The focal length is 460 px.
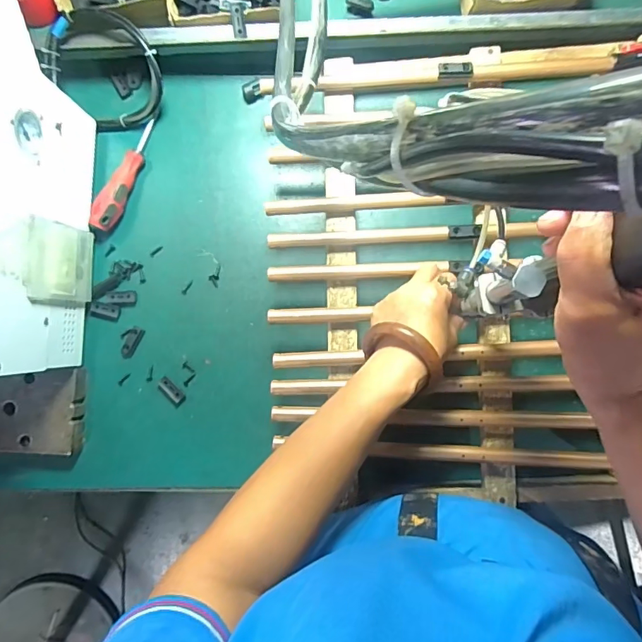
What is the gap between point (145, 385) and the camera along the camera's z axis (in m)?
0.569

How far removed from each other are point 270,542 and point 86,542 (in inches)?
56.23

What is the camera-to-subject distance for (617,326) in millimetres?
222

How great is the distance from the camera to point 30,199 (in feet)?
1.466

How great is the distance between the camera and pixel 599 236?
21.2 cm

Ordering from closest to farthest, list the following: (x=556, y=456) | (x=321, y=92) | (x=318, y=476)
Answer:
(x=318, y=476)
(x=556, y=456)
(x=321, y=92)

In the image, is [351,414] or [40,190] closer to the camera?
[351,414]

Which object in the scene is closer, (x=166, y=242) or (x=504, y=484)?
(x=504, y=484)

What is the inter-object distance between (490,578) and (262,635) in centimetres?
13.7

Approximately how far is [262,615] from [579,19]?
2.153 ft

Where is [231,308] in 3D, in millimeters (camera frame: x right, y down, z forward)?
(-109, -16, 565)

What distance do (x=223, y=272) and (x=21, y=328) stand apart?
0.719 ft

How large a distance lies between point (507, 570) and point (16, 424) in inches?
21.90

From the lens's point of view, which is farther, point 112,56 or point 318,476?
point 112,56

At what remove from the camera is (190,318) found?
0.566 m

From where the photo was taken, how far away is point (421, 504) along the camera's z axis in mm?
413

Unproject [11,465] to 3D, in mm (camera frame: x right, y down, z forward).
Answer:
(-389, 182, 581)

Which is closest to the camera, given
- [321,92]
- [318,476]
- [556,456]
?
[318,476]

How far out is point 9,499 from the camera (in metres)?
1.401

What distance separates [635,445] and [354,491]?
30.2 centimetres

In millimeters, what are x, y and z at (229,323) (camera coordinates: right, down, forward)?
(-112, 3, 565)

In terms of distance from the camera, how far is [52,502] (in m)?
1.442

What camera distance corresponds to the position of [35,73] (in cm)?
45.0
